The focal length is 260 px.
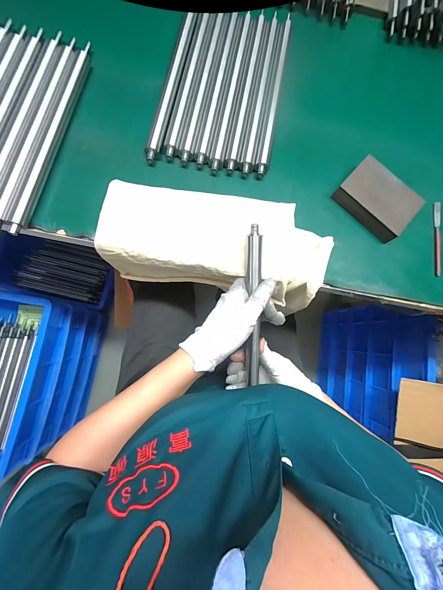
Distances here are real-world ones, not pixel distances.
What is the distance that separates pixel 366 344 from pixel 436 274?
1.605 feet

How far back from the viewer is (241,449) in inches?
7.84

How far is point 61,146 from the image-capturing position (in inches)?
12.51

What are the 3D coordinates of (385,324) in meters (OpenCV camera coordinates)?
(0.449, 0.082, 0.705)

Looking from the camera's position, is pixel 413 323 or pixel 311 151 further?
pixel 413 323

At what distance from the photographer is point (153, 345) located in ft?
1.428

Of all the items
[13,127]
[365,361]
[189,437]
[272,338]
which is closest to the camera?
[189,437]

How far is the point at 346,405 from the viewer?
850mm

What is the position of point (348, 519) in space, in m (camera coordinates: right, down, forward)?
(0.074, 0.132, 0.151)

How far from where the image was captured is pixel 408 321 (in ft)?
2.063

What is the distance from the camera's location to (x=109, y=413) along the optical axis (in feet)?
0.914

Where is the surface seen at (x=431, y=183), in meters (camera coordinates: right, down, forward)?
(0.314, -0.166, 0.386)

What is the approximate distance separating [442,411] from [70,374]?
0.929m

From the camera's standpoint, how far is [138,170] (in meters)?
0.328

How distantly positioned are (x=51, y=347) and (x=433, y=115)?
0.932m

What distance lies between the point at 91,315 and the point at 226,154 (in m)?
0.694

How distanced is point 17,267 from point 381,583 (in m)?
1.182

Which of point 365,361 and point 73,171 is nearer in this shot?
point 73,171

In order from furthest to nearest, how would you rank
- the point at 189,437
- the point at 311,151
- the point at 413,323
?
the point at 413,323, the point at 311,151, the point at 189,437

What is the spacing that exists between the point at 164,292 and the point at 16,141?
0.268m

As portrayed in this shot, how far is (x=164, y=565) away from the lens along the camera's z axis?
14.3 cm

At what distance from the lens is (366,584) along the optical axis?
137 mm

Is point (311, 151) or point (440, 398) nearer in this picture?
point (311, 151)
